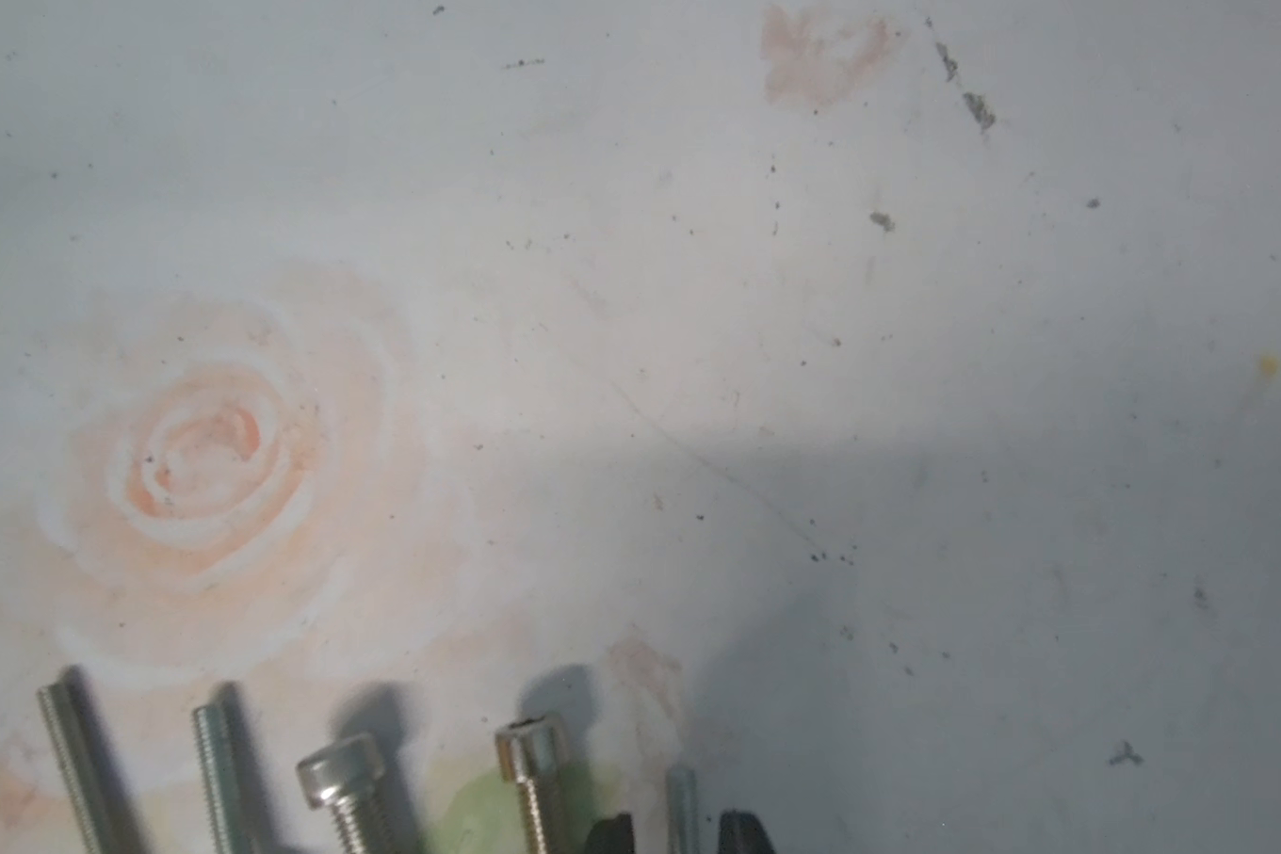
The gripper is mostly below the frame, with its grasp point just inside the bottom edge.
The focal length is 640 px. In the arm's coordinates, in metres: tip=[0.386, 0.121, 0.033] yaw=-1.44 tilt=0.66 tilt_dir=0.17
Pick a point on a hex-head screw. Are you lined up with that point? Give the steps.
Hex-head screw: at (528, 744)
Going straight down, the gripper lands at: (666, 803)
Offset right in the image ≈ -0.024 m
Offset up in the image ≈ 0.011 m
Image right, in the arm's axes = (cos(yaw), sin(yaw)) = (cos(-1.44), sin(-1.44)) = (0.130, -0.991)
Image up, in the arm's axes = (-sin(yaw), cos(yaw)) = (0.991, 0.130)
Move = offset right × image right + offset up × image up = -0.024 × (0.130, -0.991) + 0.011 × (0.991, 0.130) = (0.008, 0.025) m
Goal = tip + move = (0.386, 0.121) + (0.008, 0.025) = (0.394, 0.146) m
Distance to move = √(0.008² + 0.025²) = 0.026 m
Lined up (within 0.02 m)? 0.026 ≥ 0.02, so no
